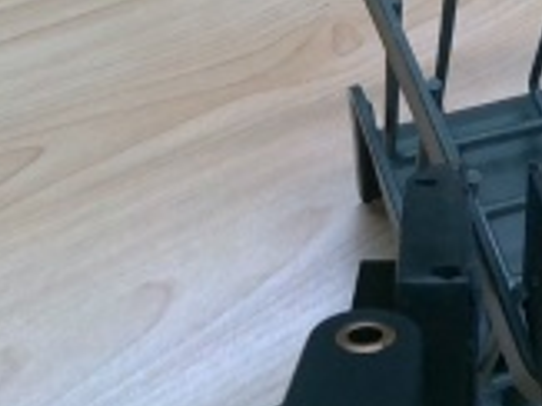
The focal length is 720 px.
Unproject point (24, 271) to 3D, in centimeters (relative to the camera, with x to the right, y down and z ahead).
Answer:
(-6.9, 1.9, 22.6)

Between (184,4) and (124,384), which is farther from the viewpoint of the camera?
(184,4)

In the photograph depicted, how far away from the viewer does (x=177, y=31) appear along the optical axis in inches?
10.46

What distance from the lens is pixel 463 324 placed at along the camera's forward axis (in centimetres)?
7.7

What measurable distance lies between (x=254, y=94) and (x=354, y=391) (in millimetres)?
193

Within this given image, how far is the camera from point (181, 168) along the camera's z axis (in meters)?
0.238

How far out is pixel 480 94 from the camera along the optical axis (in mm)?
240

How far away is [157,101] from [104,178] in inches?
1.26

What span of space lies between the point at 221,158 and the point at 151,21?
0.065m

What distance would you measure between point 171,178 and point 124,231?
0.022 metres

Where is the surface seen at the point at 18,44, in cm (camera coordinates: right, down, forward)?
(-8.5, -5.5, 27.0)

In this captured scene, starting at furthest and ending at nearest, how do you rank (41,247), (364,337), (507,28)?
(507,28) > (41,247) > (364,337)

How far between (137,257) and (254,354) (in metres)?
0.046

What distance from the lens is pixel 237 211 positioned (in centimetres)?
22.7

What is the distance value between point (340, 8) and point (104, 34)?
0.083 metres

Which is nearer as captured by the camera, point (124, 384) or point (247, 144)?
point (124, 384)

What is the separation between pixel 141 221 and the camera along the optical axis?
23.0 centimetres

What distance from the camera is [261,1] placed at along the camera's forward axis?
0.268 metres

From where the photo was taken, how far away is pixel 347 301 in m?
0.209

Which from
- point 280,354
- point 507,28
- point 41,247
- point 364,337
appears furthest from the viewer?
point 507,28

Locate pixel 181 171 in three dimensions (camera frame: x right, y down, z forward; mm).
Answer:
(-27, -10, 237)

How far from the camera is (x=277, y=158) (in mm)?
235

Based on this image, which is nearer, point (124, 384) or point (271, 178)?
point (124, 384)
